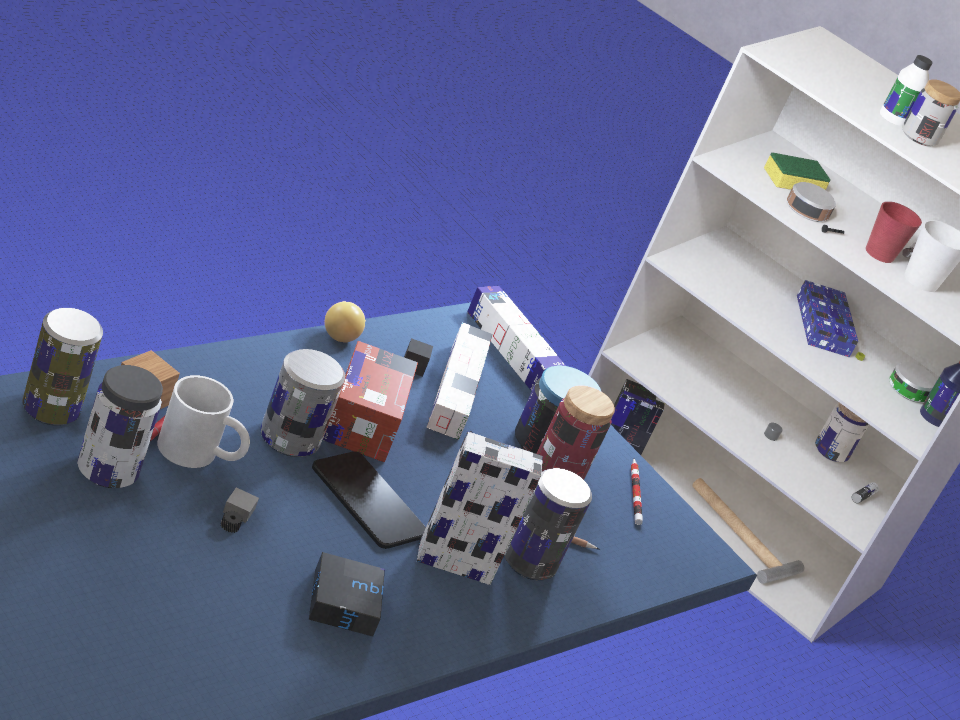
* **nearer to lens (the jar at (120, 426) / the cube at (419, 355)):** The jar
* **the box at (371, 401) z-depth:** 2.22 m
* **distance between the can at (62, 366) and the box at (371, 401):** 0.37 m
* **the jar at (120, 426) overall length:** 0.14 m
